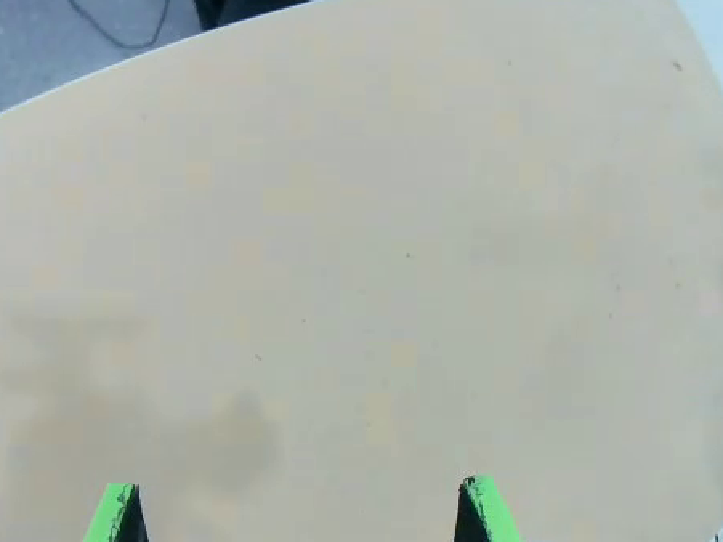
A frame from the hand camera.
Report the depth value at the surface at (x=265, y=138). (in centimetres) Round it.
38 centimetres
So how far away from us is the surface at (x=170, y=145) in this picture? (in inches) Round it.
14 inches
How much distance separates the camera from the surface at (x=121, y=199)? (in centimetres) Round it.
35 centimetres
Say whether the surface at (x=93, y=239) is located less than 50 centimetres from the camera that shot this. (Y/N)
Y
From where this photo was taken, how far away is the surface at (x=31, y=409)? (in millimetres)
314 millimetres
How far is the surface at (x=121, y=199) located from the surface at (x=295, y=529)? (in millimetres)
244 millimetres
